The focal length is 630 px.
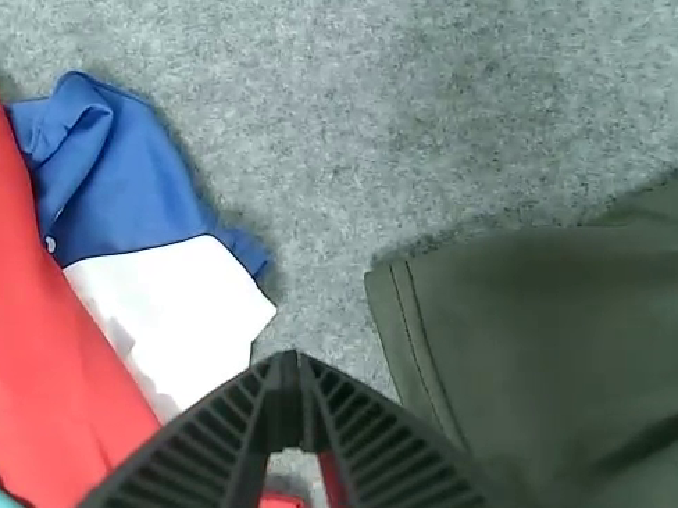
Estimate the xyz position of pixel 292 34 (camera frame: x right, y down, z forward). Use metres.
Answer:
(-0.021, -0.099, 0.283)

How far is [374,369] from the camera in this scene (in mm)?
272

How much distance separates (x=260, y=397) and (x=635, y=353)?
0.670 ft

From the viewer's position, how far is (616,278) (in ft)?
0.87

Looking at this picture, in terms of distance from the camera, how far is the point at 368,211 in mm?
276

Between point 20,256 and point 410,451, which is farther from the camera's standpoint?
point 20,256

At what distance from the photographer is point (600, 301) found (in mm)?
265

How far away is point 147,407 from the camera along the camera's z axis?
0.24 m

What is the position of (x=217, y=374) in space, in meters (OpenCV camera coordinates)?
(-0.051, 0.050, 0.259)

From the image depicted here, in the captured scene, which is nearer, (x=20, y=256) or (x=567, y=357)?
(x=20, y=256)

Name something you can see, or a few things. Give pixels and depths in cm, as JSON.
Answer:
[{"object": "olive shirt", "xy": [588, 372], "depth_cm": 26.3}]

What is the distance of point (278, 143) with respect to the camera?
281 millimetres

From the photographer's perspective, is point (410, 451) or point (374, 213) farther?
point (374, 213)

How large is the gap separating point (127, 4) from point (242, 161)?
90 millimetres

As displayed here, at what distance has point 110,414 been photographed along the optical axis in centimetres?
23.6

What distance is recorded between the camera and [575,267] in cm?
26.6

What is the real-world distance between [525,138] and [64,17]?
0.707 ft

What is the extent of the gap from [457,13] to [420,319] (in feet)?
0.44
